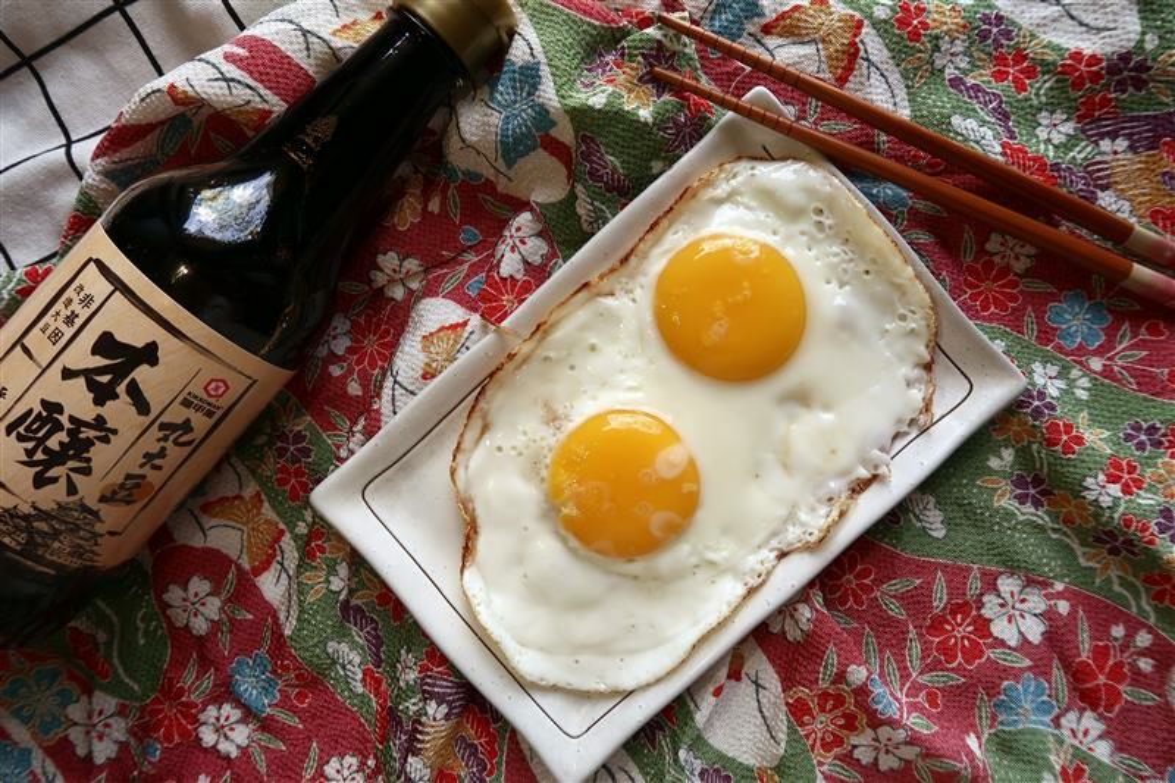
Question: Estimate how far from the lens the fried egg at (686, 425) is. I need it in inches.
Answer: 12.3

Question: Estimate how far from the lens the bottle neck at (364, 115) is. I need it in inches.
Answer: 11.6

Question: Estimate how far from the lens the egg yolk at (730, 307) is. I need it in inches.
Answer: 12.1

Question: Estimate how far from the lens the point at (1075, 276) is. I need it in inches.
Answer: 12.7

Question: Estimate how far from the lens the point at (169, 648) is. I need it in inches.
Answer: 13.2

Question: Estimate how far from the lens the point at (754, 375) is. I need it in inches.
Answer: 12.2

